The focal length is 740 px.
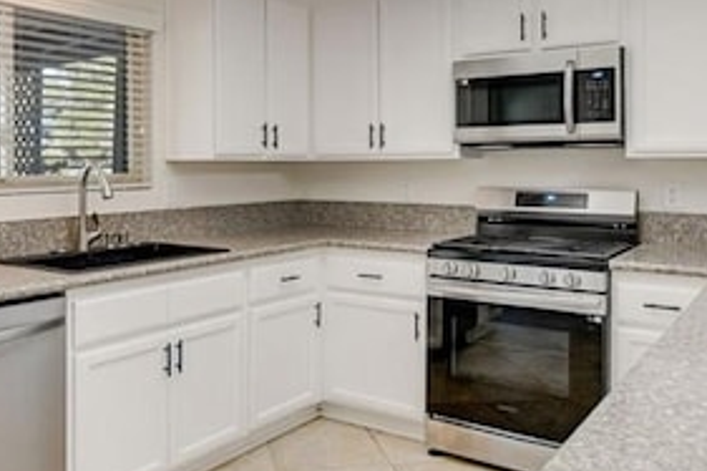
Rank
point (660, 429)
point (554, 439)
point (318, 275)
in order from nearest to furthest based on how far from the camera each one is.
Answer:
point (660, 429) → point (554, 439) → point (318, 275)

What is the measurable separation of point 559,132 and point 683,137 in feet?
1.61

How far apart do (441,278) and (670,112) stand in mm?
1204

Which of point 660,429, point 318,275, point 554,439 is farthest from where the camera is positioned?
point 318,275

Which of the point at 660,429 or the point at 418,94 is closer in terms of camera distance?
the point at 660,429

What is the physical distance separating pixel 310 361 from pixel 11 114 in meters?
1.83

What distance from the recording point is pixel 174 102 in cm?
363

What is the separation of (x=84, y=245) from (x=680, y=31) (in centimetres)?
270

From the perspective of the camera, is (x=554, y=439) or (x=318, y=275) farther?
(x=318, y=275)

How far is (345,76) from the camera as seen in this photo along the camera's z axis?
4055 mm

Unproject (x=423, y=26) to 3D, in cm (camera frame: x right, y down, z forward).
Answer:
(36, -110, 378)

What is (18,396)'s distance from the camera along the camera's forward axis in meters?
2.35

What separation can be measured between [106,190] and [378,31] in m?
1.72

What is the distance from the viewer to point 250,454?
3.42 metres

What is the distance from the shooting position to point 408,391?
3580mm

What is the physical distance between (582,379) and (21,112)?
2564mm

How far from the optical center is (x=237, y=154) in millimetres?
3675

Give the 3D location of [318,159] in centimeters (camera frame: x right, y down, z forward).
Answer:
(-22, -45, 419)

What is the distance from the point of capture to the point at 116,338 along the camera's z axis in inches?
105

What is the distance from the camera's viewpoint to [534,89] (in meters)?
3.48

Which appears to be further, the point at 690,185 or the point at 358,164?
the point at 358,164

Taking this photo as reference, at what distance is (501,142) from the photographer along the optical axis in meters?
3.56

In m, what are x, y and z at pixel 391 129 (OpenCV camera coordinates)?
(0.19, -0.58, 3.94)
